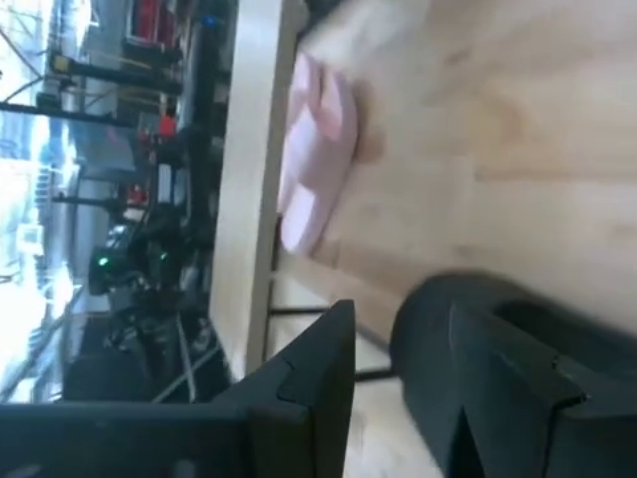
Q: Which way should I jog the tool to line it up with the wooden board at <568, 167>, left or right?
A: right
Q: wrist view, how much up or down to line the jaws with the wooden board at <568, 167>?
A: up by 0.8 cm
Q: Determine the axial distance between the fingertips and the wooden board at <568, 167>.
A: 15.3 cm
